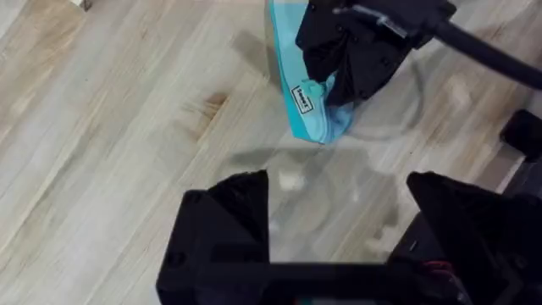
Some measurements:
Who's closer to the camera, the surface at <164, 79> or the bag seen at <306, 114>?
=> The bag seen at <306, 114>
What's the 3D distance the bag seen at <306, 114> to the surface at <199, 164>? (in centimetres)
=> 15.8 centimetres
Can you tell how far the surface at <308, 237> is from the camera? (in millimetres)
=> 397 millimetres
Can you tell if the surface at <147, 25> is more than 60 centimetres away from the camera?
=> No
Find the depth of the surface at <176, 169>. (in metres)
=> 0.411 metres
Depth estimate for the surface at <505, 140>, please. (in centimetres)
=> 38.6 centimetres
